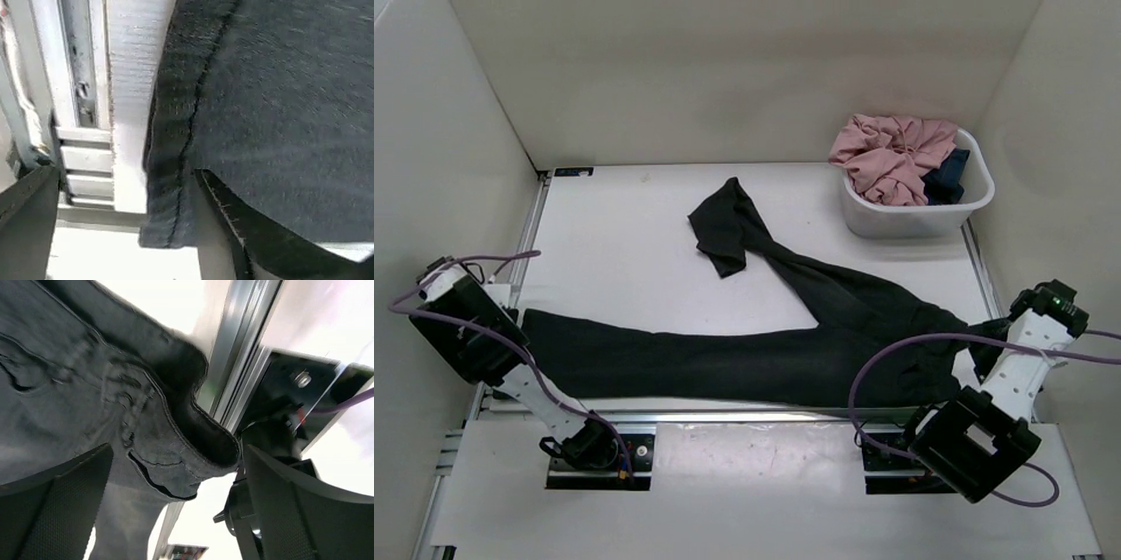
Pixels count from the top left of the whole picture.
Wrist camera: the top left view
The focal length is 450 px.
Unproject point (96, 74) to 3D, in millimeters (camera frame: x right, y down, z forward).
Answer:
(-34, -25, 168)

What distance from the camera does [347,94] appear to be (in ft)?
0.453

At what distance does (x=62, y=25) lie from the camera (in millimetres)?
149

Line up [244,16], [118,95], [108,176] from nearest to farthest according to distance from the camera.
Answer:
[244,16] → [118,95] → [108,176]

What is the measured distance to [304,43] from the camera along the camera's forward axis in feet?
0.401

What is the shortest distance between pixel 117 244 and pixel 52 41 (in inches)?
5.88

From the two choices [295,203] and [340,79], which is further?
[295,203]

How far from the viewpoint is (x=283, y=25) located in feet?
0.382

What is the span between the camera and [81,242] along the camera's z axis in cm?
27.0

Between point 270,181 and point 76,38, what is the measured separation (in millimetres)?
89

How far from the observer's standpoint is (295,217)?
193mm

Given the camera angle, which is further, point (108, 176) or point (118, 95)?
point (108, 176)

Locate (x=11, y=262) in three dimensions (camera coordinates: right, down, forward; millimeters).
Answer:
(-39, 27, 97)

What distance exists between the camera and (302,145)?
0.157 meters

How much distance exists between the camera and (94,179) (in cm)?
23.6

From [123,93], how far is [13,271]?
0.071 metres

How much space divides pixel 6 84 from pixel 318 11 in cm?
15.2
